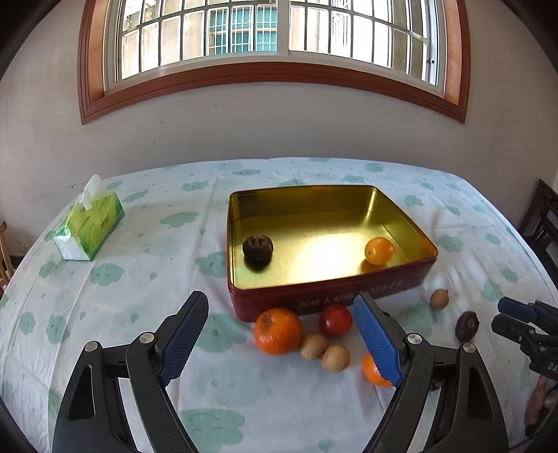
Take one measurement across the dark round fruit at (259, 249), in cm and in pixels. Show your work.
Real size ~ 3.7 cm
Endpoints: (242, 249), (273, 249)
Size in the image = 273 - 242 = 31 px
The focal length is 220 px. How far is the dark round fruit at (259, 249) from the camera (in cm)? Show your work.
Depth = focal length * real size / size in the image = 220 * 3.7 / 31 = 26.3 cm
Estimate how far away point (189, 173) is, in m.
0.485
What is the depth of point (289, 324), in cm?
16.6
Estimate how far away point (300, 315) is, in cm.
20.6
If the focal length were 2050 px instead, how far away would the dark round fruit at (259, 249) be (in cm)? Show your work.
Depth = focal length * real size / size in the image = 2050 * 3.7 / 31 = 244.7 cm
